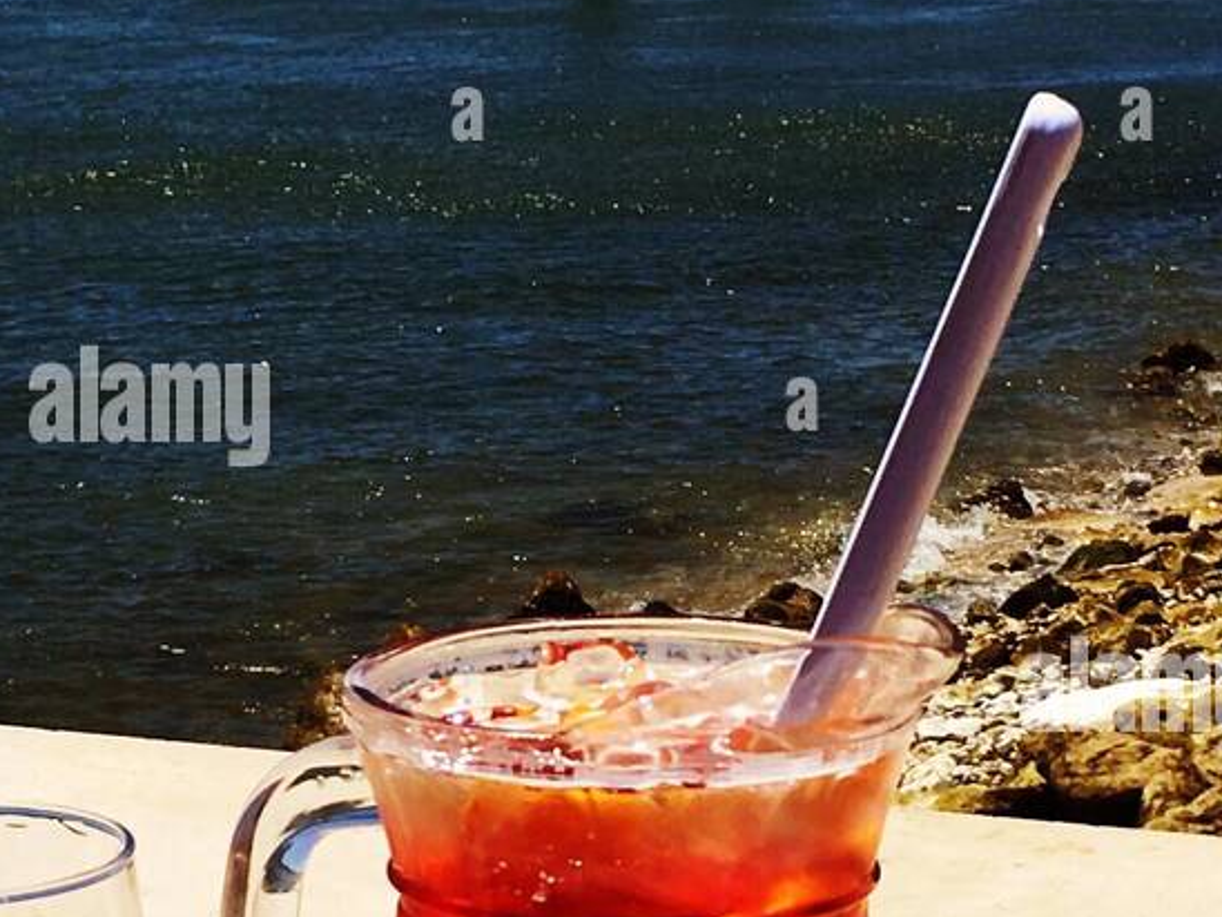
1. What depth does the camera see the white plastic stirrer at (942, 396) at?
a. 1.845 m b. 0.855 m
b. 0.855 m
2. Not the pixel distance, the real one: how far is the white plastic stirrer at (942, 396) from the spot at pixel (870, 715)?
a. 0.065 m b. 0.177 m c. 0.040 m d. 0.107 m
a. 0.065 m
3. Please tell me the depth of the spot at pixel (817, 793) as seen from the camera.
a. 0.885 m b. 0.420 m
a. 0.885 m
